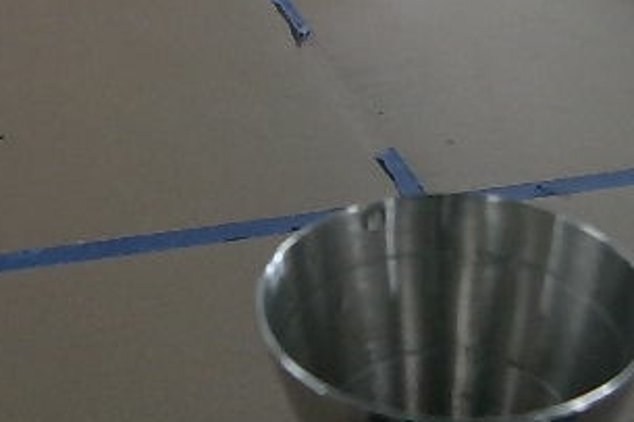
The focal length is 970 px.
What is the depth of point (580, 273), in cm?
19.2
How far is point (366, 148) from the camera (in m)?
0.39
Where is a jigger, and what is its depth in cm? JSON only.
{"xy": [462, 341], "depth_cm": 20.1}
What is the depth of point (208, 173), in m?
0.36
